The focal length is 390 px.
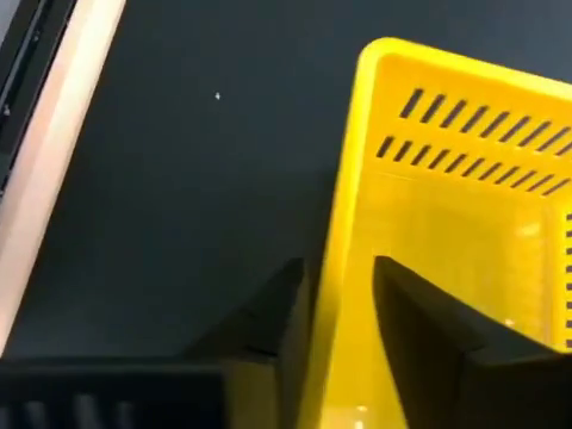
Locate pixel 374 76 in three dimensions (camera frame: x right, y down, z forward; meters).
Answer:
(0.022, -0.034, 0.095)

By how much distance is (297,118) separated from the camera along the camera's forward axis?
6.35 inches

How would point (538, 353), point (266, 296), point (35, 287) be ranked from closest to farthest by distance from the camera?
1. point (538, 353)
2. point (266, 296)
3. point (35, 287)

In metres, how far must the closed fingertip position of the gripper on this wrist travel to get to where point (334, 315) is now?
0.027

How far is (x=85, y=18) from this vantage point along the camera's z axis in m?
0.162

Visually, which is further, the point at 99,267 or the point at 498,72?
the point at 99,267

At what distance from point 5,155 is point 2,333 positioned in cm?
6.1

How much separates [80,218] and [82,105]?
4.4 cm

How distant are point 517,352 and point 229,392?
0.154 feet

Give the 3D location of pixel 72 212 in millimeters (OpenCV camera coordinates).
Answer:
(-77, -1, 146)

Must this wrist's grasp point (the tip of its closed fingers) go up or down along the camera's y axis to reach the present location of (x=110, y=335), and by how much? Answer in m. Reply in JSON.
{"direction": "down", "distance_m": 0.023}

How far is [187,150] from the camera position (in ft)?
0.508

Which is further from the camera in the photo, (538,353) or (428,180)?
(428,180)

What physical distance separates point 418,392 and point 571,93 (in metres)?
0.086

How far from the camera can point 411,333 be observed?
0.258ft

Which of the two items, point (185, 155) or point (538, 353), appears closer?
point (538, 353)

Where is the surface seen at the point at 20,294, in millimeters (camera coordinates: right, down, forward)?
(-90, 27, 138)

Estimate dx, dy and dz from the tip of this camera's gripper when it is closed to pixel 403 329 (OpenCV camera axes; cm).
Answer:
(0.8, 0.7, -2.5)

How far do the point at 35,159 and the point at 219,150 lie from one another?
0.215ft

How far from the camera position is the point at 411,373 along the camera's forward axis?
7.9 cm

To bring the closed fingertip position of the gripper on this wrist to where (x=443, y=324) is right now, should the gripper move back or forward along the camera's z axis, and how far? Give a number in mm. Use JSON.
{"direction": "back", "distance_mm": 40}

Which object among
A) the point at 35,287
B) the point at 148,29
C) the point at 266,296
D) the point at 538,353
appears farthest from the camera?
the point at 148,29

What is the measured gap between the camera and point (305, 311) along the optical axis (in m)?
0.092

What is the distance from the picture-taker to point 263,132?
0.521 ft

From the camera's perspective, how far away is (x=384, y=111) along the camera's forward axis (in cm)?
11.5

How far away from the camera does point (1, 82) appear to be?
14.9 centimetres

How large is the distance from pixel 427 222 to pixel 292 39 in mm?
97
